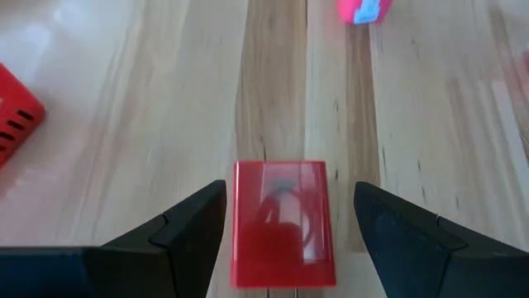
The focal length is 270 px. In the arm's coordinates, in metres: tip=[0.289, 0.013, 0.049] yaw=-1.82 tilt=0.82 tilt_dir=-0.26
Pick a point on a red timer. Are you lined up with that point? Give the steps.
Red timer: pixel (283, 223)
Where the gripper would land if it went straight down: (287, 206)
Gap right in the image ≈ -0.002 m
Gap up in the image ≈ -0.008 m
Image right, in the arm's axes = (cos(yaw), sin(yaw)) = (cos(-1.82), sin(-1.82)) = (-0.247, -0.969)
Image up, in the arm's axes = (-sin(yaw), cos(yaw)) = (0.969, -0.247)
Move = gap right · image right + gap up · image up = -0.002 · (-0.247, -0.969) + (-0.008) · (0.969, -0.247) = (-0.007, 0.004) m
Target = tip + move = (0.289, 0.013) + (-0.007, 0.004) = (0.282, 0.017) m
Distance to move = √((-0.007)² + 0.004²) = 0.008 m
Lined up (within 0.02 m)? 0.008 < 0.02, so yes
